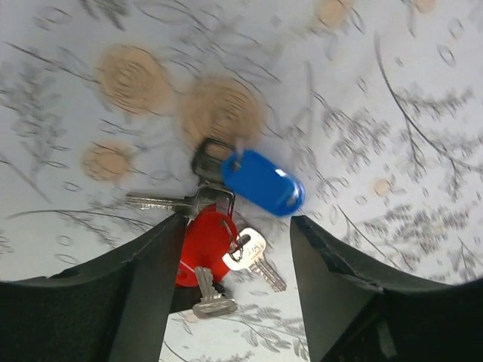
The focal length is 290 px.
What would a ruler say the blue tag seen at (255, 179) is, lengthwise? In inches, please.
about 1.7in
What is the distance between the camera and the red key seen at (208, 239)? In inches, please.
about 5.6in
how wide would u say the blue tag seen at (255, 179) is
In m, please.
about 0.021m
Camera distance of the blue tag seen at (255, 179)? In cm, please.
about 14.0cm
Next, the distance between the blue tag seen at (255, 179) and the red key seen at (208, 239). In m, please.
about 0.037m
